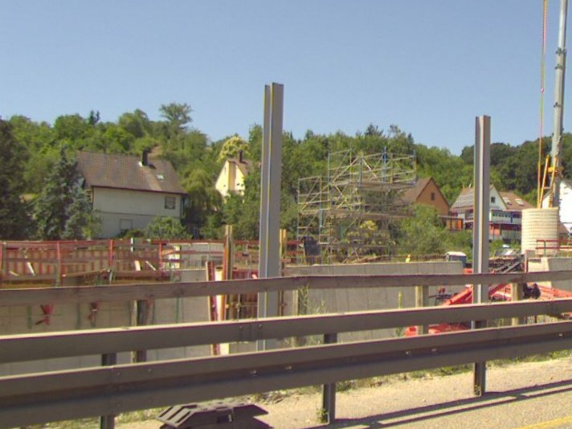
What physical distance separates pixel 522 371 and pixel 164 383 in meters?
25.5

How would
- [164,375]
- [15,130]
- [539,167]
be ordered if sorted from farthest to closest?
[539,167], [15,130], [164,375]

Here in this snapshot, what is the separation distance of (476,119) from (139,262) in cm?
2067

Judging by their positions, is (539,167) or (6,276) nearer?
(6,276)

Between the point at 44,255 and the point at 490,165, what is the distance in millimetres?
20625

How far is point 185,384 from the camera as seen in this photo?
32.4m

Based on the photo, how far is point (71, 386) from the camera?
30.9 m

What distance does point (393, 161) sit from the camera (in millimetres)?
56012

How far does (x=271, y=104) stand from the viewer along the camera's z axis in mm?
12423

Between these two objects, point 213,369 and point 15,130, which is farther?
point 15,130

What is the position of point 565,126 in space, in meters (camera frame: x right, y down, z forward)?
(24.98, -7.57, 69.49)

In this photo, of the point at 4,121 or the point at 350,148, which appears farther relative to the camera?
the point at 4,121

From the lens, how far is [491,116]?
603 inches

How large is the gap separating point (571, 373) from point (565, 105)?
65.6m

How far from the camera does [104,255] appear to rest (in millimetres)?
30419

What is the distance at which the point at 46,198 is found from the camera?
6212 cm

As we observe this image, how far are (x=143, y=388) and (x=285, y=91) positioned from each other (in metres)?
22.6

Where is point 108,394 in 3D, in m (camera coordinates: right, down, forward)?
(-6.89, 6.81, 31.69)

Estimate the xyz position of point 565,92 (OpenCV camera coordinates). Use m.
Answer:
(25.10, -10.51, 69.86)

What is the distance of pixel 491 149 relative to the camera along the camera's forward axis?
15275 mm

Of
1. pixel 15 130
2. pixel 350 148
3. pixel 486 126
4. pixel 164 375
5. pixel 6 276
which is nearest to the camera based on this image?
pixel 486 126

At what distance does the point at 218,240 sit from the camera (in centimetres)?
3743

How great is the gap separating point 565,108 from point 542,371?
65.6m
